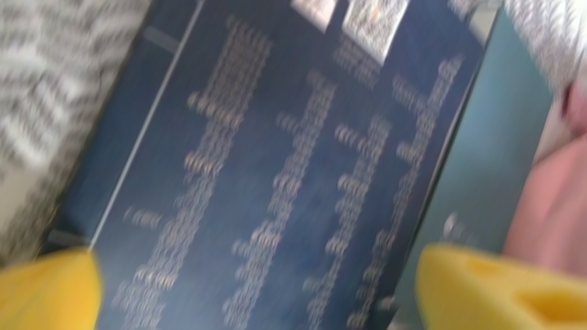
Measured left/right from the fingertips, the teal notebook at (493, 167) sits 0.12 m to the right.
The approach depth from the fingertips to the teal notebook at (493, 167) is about 0.10 m.
